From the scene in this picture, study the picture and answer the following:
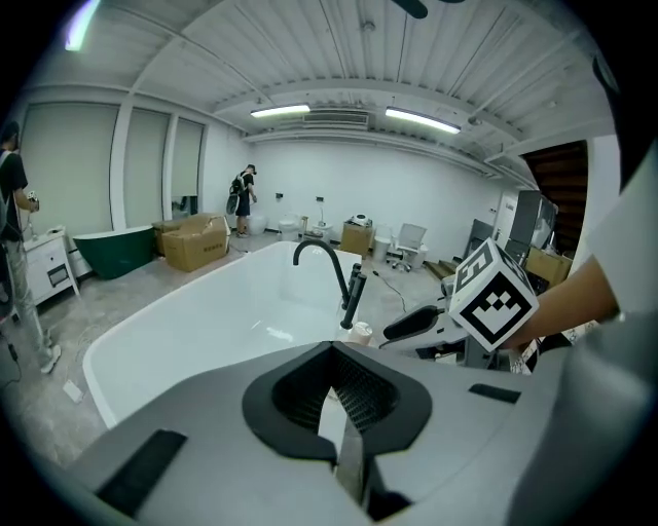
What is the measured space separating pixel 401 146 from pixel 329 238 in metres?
2.693

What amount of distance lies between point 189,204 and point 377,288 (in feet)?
13.771

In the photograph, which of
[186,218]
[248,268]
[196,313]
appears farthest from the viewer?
[186,218]

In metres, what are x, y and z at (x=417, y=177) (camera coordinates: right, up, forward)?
(2.012, 1.939, 2.965)

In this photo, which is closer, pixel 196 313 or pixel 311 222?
pixel 196 313

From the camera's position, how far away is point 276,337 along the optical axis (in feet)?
3.133

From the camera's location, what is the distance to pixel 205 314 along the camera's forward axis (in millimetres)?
639

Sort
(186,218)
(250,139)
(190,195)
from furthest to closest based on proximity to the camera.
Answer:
(250,139) > (190,195) > (186,218)

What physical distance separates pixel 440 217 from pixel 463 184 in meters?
1.000

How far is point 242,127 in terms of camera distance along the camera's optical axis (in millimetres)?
2820

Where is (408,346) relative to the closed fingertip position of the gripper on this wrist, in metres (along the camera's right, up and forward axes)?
(0.090, -0.050, 0.055)

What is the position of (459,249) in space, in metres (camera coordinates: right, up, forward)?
(3.309, 0.345, 3.260)

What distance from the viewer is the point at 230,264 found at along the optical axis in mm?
834

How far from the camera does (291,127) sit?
2902 millimetres

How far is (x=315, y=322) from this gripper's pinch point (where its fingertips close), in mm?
1124

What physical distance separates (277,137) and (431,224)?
4215 mm

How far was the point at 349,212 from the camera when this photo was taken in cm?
363.5

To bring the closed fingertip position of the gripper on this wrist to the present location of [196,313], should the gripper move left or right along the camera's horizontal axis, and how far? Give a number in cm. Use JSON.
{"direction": "left", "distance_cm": 64.2}

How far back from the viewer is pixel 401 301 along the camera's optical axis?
74.89 inches

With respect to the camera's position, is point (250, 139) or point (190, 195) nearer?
point (190, 195)

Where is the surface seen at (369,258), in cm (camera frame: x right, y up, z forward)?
(88.8, 9.4, 331.5)

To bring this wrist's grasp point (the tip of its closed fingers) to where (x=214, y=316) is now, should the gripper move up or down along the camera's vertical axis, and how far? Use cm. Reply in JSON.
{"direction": "down", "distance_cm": 23.7}

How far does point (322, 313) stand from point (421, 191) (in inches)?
137.40

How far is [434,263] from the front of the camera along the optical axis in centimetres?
341.1

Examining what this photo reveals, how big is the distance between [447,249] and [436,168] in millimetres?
1953

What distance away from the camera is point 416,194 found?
3.109 metres

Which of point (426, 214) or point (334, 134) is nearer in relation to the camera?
point (334, 134)
